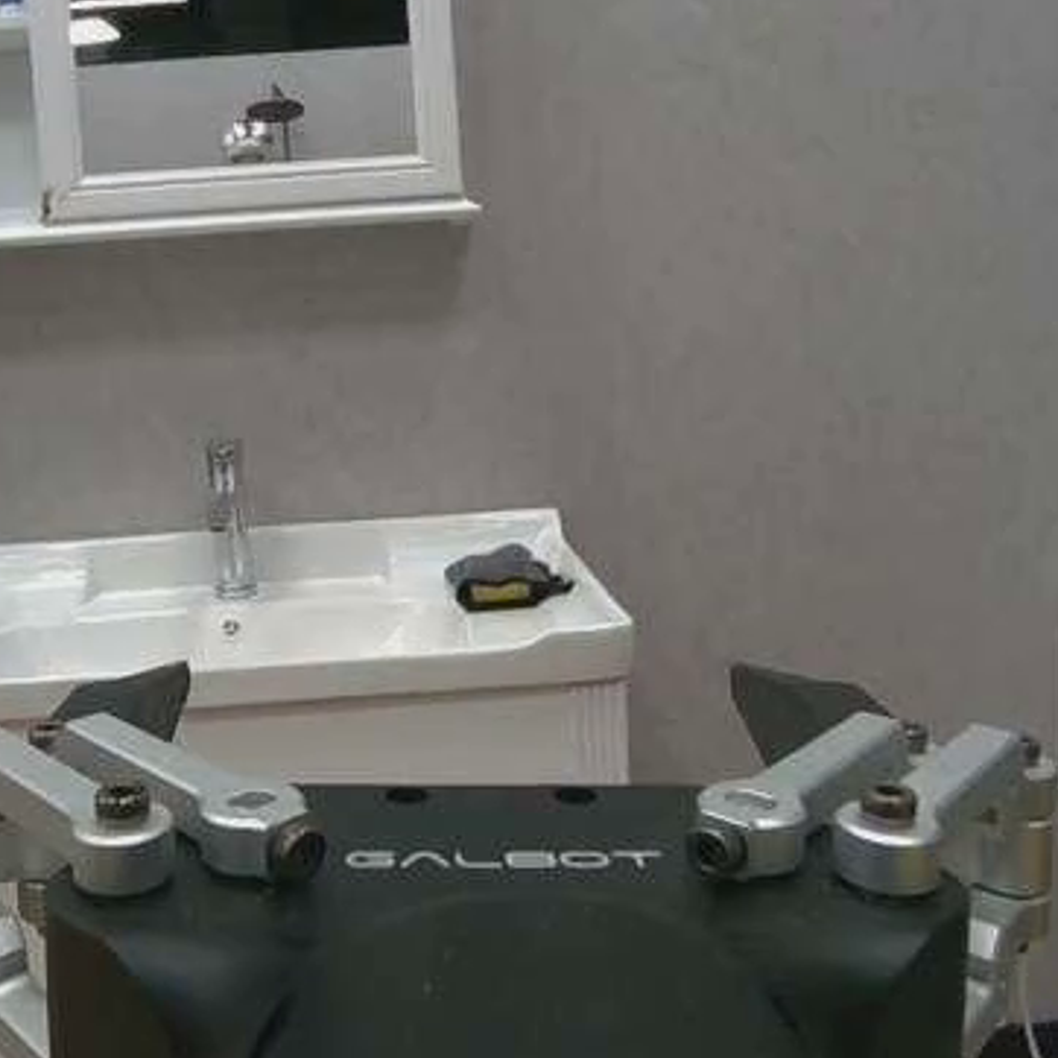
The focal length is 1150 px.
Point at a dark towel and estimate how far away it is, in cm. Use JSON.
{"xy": [504, 580], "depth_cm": 120.0}
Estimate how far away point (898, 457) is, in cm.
139.1
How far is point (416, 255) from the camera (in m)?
1.374
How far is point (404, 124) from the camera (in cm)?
131.4
